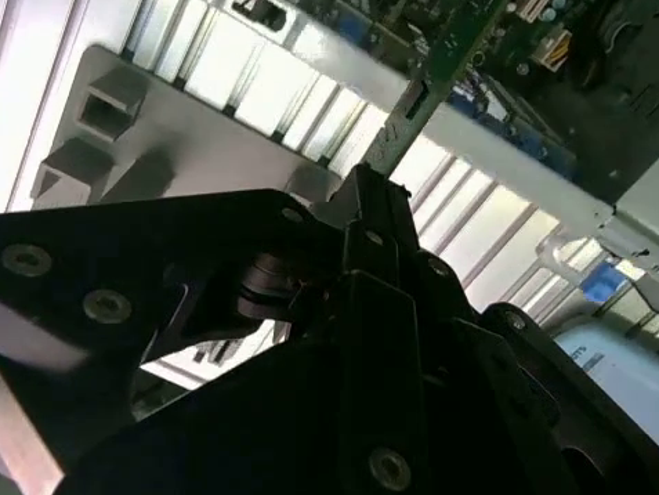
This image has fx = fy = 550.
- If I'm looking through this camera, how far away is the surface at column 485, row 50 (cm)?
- It's roughly 34.9 cm from the lens.
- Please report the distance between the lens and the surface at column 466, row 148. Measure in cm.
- It's about 22.6 cm away.
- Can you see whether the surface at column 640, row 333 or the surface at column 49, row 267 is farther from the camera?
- The surface at column 640, row 333, it's more distant.
